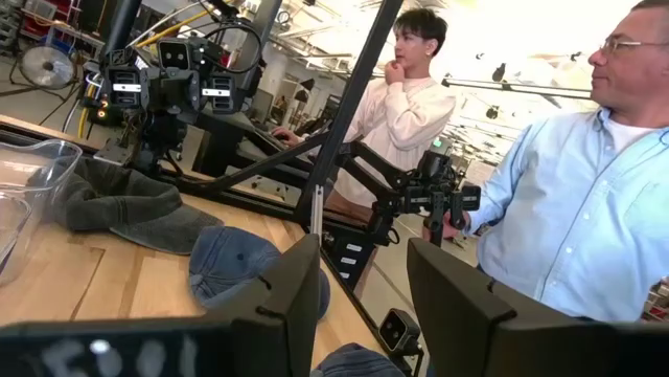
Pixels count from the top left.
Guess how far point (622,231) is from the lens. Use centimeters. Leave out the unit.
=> 51.1
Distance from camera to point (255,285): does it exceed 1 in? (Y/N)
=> Y
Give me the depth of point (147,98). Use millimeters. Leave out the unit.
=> 470
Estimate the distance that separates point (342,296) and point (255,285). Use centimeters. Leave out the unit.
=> 39.7
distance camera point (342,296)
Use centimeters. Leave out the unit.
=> 44.9
